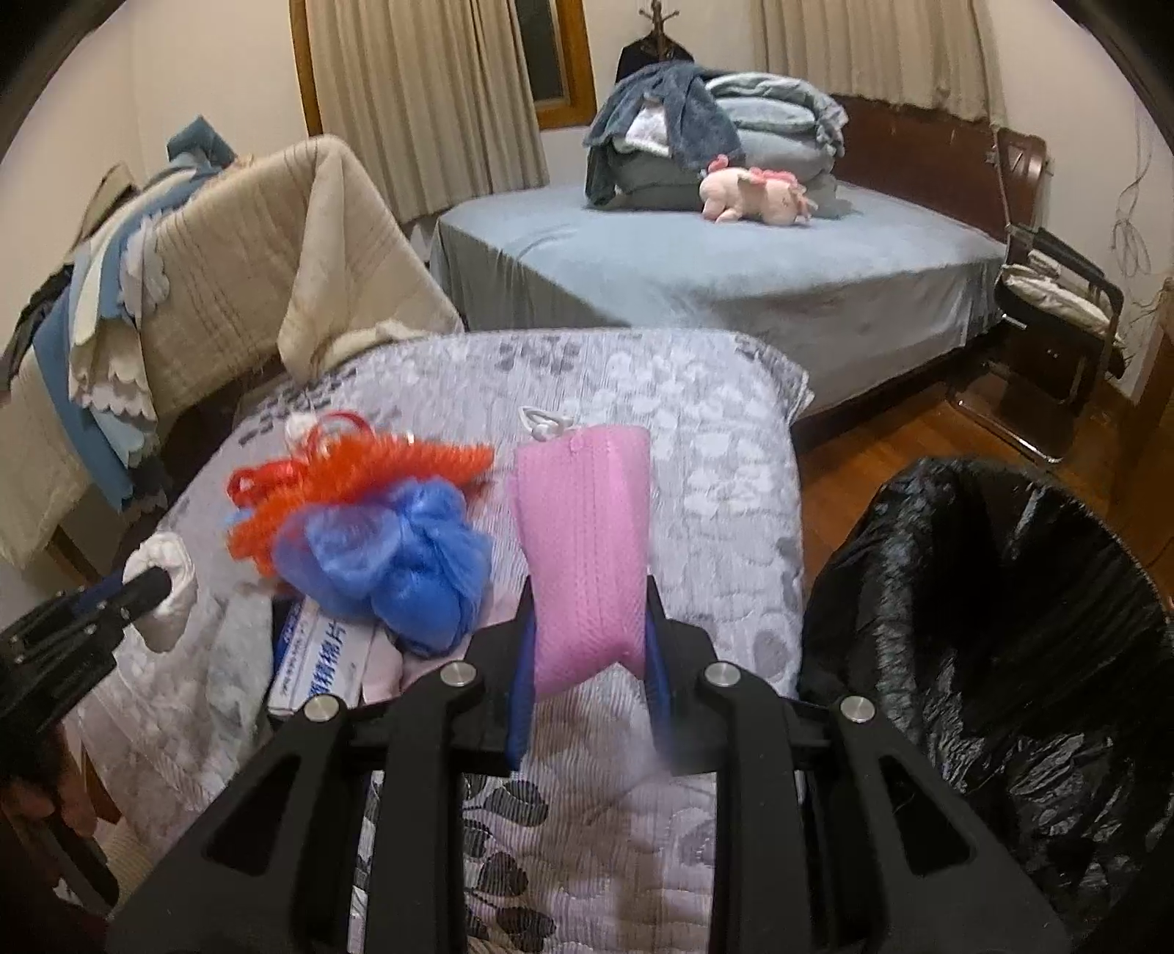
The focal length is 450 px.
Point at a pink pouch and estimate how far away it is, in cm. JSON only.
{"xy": [582, 547], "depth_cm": 11.5}
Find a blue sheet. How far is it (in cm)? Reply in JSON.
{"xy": [734, 271], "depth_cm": 65.6}
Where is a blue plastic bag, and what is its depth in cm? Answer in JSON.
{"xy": [396, 557], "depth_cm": 17.2}
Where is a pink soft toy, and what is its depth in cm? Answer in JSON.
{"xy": [756, 191], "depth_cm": 91.2}
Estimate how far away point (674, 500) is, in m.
0.264
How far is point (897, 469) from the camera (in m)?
0.913
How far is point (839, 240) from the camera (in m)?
0.842
